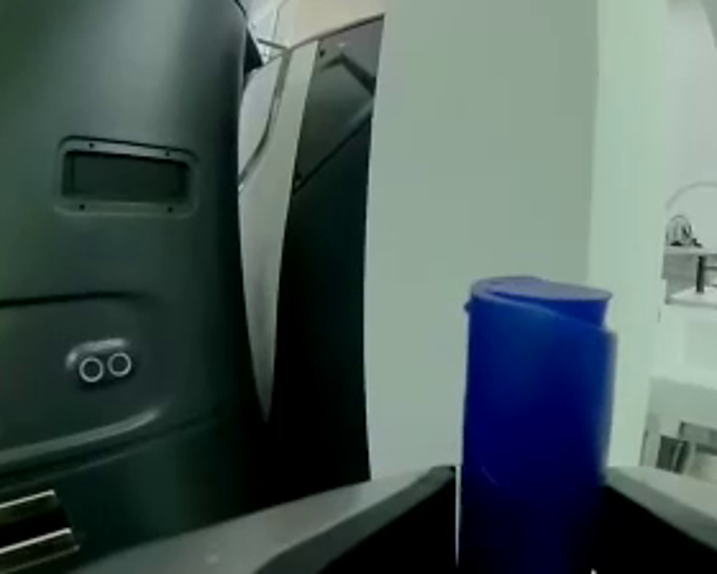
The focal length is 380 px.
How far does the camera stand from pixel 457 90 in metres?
0.282

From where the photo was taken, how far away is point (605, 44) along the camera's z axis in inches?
7.23

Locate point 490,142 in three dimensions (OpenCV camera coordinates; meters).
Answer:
(0.089, -0.105, 0.256)

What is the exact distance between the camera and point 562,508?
0.257 ft

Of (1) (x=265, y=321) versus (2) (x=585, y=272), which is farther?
(1) (x=265, y=321)

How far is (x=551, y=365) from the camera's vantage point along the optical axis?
0.244 feet

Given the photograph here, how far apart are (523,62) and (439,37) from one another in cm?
10.4

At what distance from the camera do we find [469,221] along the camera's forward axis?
27.7 centimetres

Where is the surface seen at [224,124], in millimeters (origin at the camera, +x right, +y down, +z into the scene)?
(-155, -173, 431)

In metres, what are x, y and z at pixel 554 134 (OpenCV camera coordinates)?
(0.117, -0.099, 0.211)

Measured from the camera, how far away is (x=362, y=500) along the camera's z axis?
91 millimetres

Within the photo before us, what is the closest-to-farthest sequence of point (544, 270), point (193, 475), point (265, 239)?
point (544, 270) < point (193, 475) < point (265, 239)

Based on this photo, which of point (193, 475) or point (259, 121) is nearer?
point (193, 475)

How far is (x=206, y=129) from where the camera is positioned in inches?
15.85

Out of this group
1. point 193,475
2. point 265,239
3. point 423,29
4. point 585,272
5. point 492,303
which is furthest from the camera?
point 265,239

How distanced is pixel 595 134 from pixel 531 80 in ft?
0.215

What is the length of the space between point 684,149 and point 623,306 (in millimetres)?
5455

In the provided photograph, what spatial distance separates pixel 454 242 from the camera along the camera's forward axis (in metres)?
0.293

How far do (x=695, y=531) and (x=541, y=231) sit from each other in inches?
8.02

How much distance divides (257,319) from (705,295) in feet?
5.230

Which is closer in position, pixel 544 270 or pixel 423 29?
pixel 544 270

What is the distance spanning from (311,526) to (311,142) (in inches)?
26.27

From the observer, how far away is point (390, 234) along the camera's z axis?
1.204 ft
